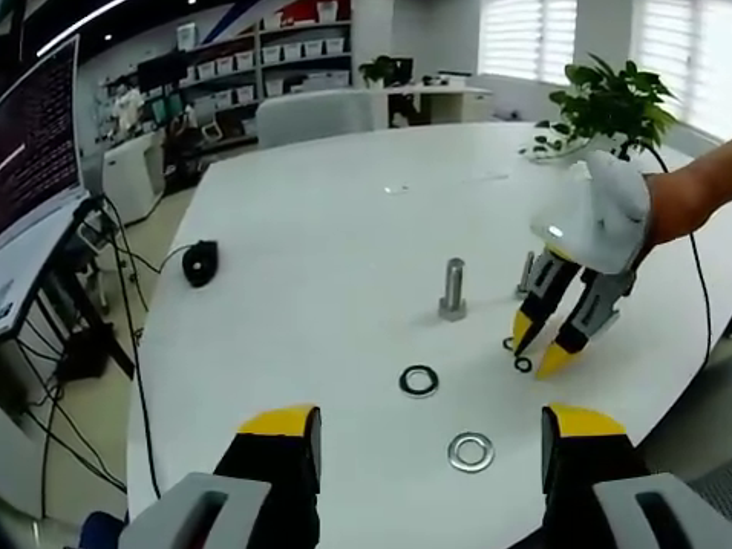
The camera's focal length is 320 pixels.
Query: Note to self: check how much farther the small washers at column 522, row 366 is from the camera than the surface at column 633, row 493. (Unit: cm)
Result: 23.9 centimetres.
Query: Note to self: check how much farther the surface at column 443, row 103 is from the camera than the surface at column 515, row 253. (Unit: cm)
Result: 258.7 centimetres.
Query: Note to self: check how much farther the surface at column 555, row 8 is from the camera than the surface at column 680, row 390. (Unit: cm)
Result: 177.3 centimetres.
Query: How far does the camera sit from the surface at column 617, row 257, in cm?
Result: 16.1 centimetres.
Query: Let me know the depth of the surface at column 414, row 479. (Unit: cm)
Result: 21.1 centimetres.
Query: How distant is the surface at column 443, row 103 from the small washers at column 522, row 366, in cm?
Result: 339.7 centimetres.
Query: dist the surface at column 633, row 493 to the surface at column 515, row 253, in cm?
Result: 42.8 centimetres.
